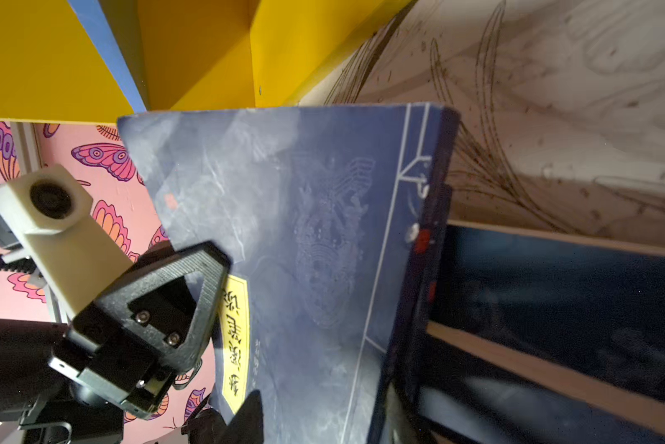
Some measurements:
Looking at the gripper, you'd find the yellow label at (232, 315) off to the left in this shot.
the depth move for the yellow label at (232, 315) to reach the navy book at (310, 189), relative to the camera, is closer
